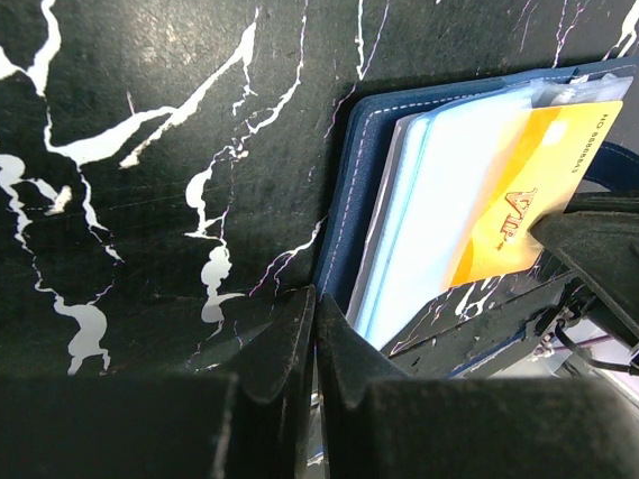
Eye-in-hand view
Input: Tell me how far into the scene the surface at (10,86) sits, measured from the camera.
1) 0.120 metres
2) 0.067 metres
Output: 2)
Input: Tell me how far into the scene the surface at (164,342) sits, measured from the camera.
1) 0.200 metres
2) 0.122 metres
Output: 2)
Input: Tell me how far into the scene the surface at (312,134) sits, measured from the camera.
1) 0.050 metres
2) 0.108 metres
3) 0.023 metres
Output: 2)
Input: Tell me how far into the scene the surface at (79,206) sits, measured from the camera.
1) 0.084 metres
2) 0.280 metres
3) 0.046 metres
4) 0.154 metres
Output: 1)
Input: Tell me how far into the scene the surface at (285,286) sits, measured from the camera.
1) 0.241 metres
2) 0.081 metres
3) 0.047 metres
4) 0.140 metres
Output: 4)
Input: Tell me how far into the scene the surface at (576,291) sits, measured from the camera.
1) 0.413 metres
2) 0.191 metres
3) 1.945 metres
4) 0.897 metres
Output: 1)
